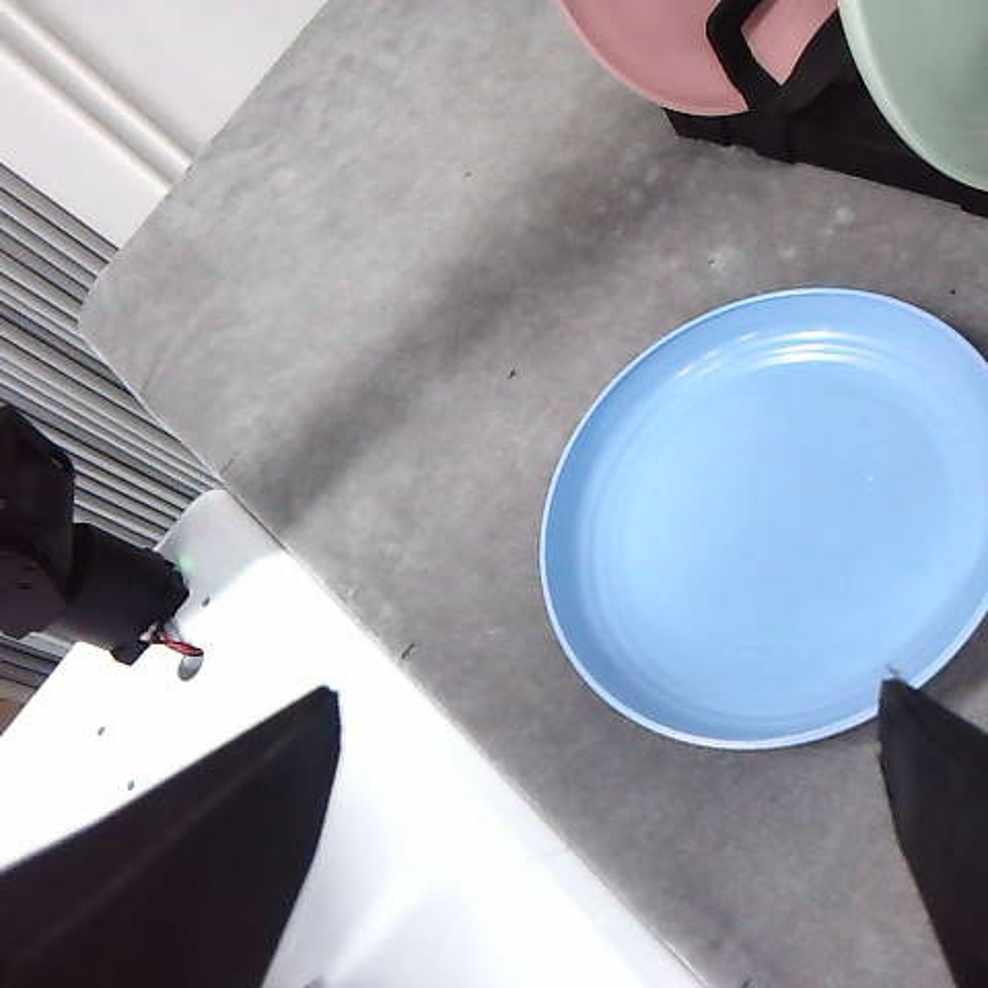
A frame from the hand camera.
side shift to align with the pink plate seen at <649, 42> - right: 0.020 meters
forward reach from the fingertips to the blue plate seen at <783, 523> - 0.244 meters
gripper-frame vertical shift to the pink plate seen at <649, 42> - up: 0.112 meters
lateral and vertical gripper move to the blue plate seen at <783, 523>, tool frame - right: 0.071 meters and down: 0.078 meters
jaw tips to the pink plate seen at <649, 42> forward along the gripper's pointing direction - 0.400 meters
